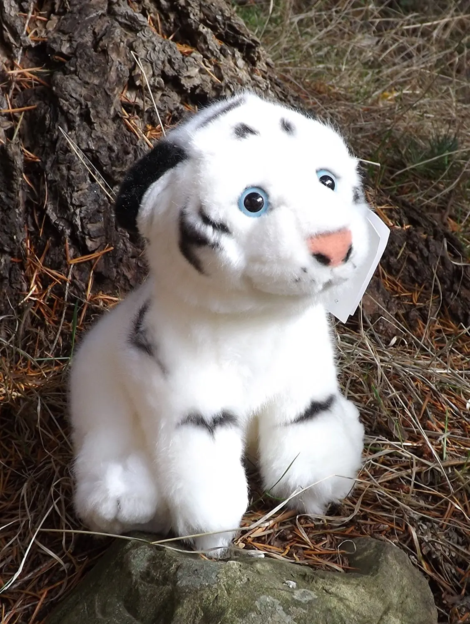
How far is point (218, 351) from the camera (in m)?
0.537
